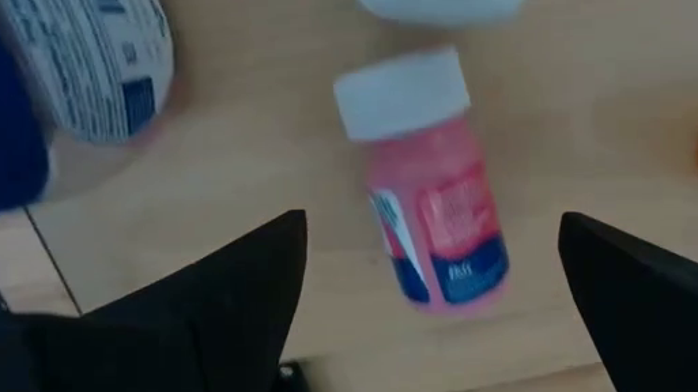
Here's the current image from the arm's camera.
Prompt: Going sideways from the left border of the picture to the blue-capped bottle at (45,60), would the path cross the pink bottle at (427,200)'s horizontal position?
(A) yes
(B) no
Response: (B) no

Prompt: Which way, left or right in the image, would the blue-capped bottle at (45,60) be shoved if the pink bottle at (427,200) were pushed straight into it?
(A) right
(B) left
Response: (B) left

Prompt: Suppose a depth-based mist overlay is applied to the picture. Which of the blue-capped bottle at (45,60) or the pink bottle at (427,200) would be hidden less by the mist?
(A) the pink bottle
(B) the blue-capped bottle
Response: (B) the blue-capped bottle

Prompt: If a sensor reports each object's distance from the lens in meters, which reading would be higher, the blue-capped bottle at (45,60) or the pink bottle at (427,200)?
(A) the pink bottle
(B) the blue-capped bottle
Response: (A) the pink bottle

Prompt: If rows were numbered upward starting from the bottom edge, which of the pink bottle at (427,200) or the blue-capped bottle at (45,60) would be in a higher-numbered row?
(A) the pink bottle
(B) the blue-capped bottle
Response: (B) the blue-capped bottle

